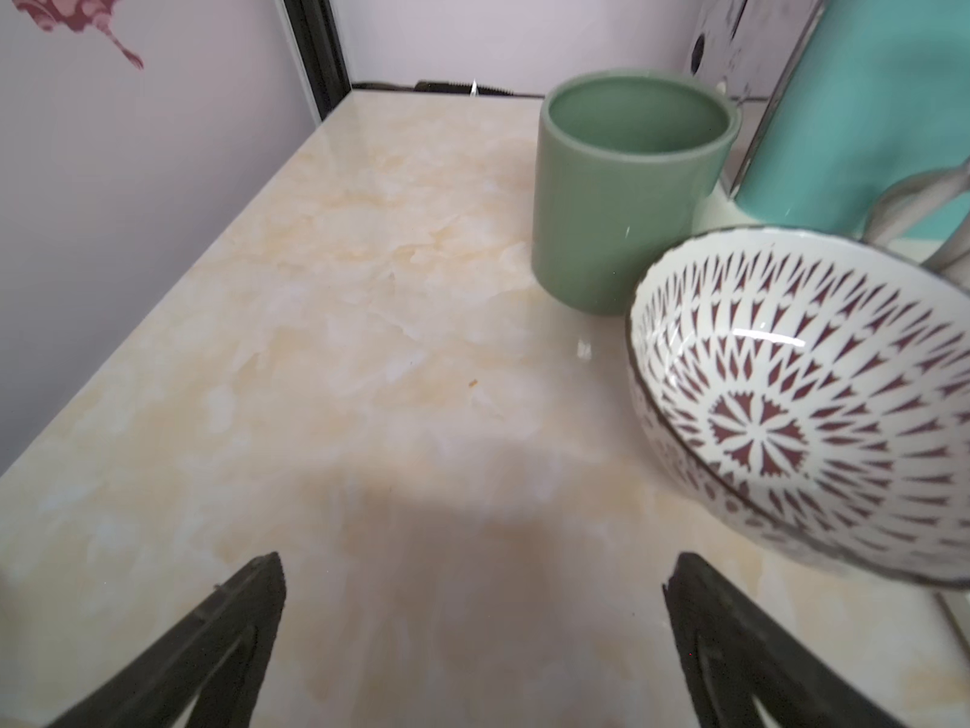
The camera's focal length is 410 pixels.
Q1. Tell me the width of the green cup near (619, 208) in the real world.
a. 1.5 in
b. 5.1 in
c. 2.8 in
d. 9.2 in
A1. c. 2.8 in

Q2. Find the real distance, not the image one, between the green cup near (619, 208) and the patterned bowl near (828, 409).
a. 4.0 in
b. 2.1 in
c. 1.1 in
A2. a. 4.0 in

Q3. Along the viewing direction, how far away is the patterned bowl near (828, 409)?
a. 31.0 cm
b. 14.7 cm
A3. b. 14.7 cm

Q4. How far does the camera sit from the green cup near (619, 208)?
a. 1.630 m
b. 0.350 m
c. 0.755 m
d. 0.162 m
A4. d. 0.162 m

